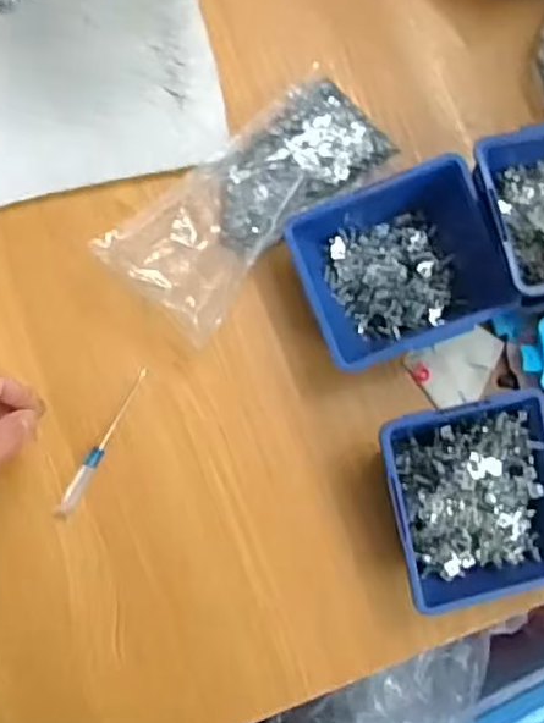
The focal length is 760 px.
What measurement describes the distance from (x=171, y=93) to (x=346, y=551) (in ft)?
1.234

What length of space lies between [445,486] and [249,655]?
187 mm

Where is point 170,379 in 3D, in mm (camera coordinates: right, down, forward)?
(-77, 14, 571)

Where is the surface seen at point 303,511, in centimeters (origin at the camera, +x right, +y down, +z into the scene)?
(2.3, 11.3, 57.3)

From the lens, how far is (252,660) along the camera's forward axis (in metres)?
0.552

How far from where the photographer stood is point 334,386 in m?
0.584

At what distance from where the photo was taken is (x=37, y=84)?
1.915ft

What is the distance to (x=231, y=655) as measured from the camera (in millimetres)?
551

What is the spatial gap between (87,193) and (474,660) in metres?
0.654

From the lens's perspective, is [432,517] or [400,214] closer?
[432,517]

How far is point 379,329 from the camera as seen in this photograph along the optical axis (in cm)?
58.4

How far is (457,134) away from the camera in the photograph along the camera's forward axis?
2.030 ft

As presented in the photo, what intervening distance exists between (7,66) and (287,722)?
2.575 ft

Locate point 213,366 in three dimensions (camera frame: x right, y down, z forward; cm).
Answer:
(-4.5, 0.5, 57.6)

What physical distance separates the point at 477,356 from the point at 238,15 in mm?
331

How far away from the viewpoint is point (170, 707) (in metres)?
0.537

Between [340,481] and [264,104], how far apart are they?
11.86 inches

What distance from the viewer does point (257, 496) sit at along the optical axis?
0.570 meters

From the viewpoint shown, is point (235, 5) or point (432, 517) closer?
point (432, 517)

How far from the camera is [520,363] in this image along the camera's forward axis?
589 mm

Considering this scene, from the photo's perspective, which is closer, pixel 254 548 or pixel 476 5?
pixel 254 548
